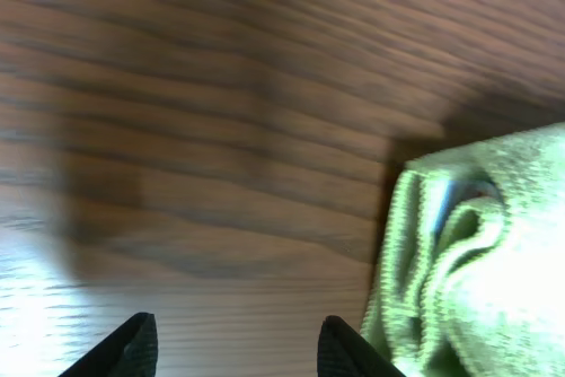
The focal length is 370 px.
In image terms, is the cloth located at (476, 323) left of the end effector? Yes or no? No.
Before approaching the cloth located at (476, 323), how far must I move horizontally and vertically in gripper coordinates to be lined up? Right by 3.9 inches, down by 1.5 inches.
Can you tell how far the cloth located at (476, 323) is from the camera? 5.8 inches.
